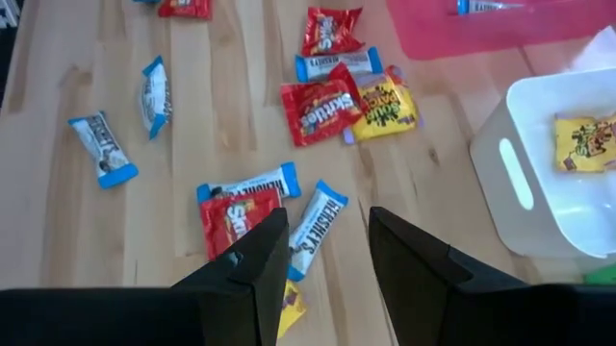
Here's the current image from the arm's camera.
Which would survive longer if the image were gradually cropped from the right: the crinkled red packet at (325, 107) or the yellow Sour Patch packet at (584, 134)? -> the crinkled red packet
If a vertical line swept across the image from left to right, which would it hit last: the crinkled red packet at (325, 107) or the yellow Sour Patch packet at (584, 134)? -> the yellow Sour Patch packet
